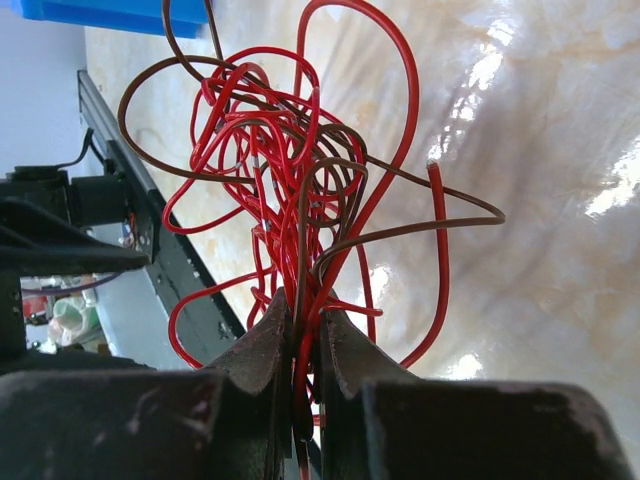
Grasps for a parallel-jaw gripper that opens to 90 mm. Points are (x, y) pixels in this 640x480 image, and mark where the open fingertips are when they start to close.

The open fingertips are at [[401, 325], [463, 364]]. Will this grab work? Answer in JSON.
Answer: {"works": true}

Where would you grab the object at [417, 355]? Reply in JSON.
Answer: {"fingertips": [[397, 283], [497, 352]]}

